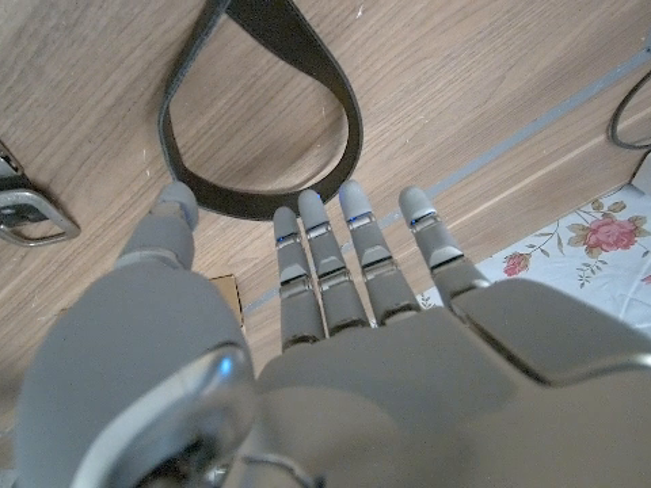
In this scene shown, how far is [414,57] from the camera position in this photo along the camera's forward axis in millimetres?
266

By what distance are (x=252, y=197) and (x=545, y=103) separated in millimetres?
322

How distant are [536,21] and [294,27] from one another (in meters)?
0.213

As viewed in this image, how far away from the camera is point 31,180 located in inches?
8.56

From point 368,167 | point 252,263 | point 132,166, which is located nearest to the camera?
point 132,166

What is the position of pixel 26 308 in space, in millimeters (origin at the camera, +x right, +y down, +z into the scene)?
(-354, 70, 309)

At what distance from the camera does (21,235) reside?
0.244 meters

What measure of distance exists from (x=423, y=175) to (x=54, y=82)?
13.91 inches

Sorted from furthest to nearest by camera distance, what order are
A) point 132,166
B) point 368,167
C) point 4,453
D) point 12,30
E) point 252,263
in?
point 4,453
point 252,263
point 368,167
point 132,166
point 12,30

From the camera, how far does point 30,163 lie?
0.209 meters

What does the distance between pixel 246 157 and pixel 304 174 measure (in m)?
0.062

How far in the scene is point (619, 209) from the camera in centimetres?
55.4

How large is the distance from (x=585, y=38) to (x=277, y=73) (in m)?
0.284

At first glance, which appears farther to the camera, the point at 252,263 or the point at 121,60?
the point at 252,263

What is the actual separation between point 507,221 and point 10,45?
60.0cm

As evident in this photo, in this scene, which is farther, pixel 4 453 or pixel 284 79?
pixel 4 453

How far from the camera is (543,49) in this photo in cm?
30.7

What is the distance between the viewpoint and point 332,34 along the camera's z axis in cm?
22.9

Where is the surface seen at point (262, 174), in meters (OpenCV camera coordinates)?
(-0.063, -0.062, 0.288)

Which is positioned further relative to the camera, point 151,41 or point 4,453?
point 4,453

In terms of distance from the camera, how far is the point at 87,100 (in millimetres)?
197

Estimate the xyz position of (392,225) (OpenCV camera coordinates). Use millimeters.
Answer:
(88, -22, 429)

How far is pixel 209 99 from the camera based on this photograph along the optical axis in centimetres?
22.7
